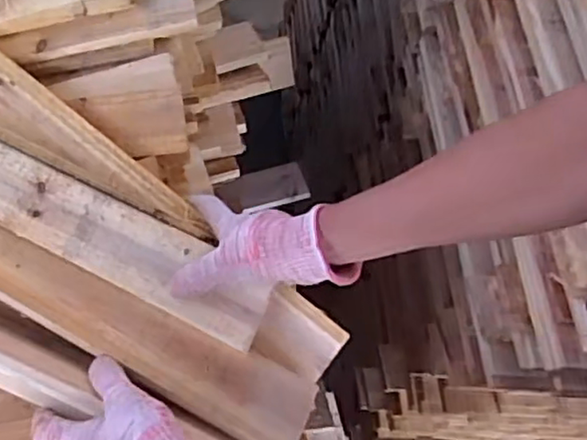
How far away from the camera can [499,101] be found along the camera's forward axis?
0.85 metres

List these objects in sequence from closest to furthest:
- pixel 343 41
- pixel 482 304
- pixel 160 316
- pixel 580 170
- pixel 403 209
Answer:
pixel 580 170 < pixel 403 209 < pixel 160 316 < pixel 482 304 < pixel 343 41

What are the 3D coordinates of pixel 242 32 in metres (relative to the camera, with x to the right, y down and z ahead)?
(-0.069, -0.255, 0.849)

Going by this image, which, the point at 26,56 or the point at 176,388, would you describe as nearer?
the point at 176,388

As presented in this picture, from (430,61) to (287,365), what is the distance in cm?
58.2

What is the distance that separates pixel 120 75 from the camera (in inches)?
25.89

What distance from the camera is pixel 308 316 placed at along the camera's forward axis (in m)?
0.60

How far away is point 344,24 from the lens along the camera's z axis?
1.44 meters

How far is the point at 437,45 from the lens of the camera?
3.254ft

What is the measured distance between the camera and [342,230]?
528 millimetres

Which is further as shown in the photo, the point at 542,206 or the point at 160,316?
the point at 160,316

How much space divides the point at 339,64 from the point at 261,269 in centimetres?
106.2

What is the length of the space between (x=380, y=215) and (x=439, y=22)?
22.57 inches

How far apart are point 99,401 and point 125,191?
197mm

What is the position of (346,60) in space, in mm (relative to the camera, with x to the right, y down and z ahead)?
(109, -353, 1432)

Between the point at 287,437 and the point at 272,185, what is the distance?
2.059ft

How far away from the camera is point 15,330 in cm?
55.0

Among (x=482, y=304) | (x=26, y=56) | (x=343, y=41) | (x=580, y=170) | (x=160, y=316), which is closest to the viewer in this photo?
(x=580, y=170)

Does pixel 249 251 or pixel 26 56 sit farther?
pixel 26 56

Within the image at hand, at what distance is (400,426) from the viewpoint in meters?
1.16

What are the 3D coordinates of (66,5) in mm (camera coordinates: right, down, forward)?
(-248, -236, 648)

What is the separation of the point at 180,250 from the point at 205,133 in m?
0.28

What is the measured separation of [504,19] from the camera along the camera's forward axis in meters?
0.80
